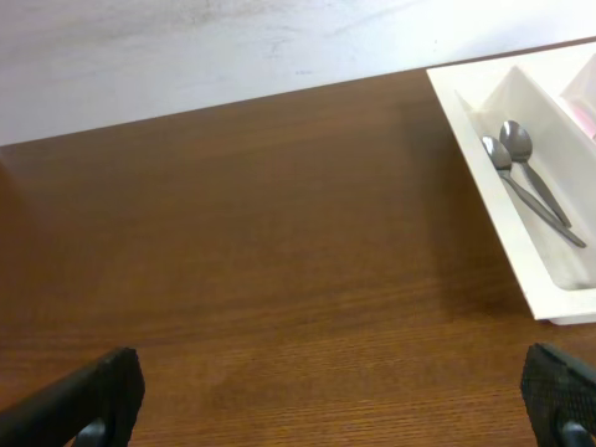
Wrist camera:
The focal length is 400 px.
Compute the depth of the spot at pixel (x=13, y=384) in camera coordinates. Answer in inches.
12.2 in
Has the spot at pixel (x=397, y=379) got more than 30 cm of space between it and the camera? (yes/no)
No
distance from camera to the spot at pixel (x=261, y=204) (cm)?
40.7 cm
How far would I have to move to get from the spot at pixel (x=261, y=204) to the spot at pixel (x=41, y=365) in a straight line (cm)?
21.8 cm
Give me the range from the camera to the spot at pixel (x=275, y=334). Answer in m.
0.286 m
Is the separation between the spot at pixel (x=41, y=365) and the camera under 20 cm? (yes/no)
No
